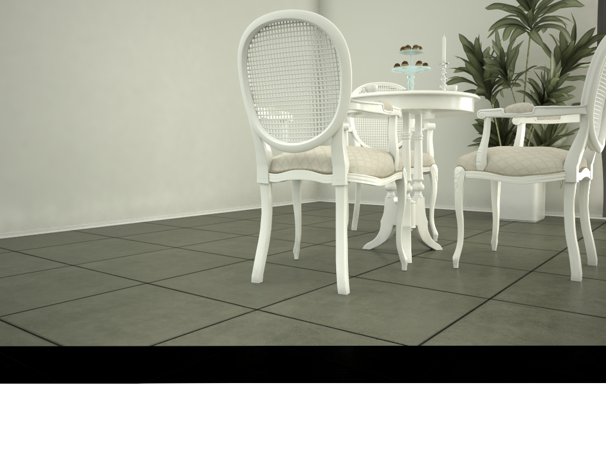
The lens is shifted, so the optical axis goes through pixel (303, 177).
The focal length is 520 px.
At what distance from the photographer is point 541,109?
7.17 feet

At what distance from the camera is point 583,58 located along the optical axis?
4.40 m

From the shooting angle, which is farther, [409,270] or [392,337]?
[409,270]

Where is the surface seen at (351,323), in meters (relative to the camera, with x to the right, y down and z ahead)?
(0.15, 0.46, 1.64)

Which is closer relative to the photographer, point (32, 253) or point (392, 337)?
point (392, 337)

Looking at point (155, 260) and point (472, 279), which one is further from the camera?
point (155, 260)

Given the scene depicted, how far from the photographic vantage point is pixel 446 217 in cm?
449

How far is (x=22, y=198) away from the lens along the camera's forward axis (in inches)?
137

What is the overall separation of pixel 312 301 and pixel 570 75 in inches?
144

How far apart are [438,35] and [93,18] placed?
10.4ft

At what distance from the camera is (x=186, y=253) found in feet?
9.27

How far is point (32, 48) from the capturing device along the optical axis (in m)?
3.49

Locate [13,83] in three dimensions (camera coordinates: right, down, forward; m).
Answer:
(-1.88, -0.62, 3.41)

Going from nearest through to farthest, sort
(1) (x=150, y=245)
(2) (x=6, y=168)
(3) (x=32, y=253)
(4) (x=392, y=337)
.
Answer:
(4) (x=392, y=337) → (3) (x=32, y=253) → (1) (x=150, y=245) → (2) (x=6, y=168)

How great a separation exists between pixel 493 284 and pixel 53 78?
311 centimetres

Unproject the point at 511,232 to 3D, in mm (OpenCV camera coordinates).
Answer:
(1436, 376, 3607)

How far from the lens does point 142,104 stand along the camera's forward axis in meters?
4.18

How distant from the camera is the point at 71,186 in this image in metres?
3.73

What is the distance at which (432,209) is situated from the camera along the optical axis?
3.19m

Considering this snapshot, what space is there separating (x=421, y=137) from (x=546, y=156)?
708mm

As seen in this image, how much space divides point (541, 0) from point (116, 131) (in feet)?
12.3

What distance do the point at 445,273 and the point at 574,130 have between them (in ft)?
8.56

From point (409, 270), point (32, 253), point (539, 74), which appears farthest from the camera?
point (539, 74)
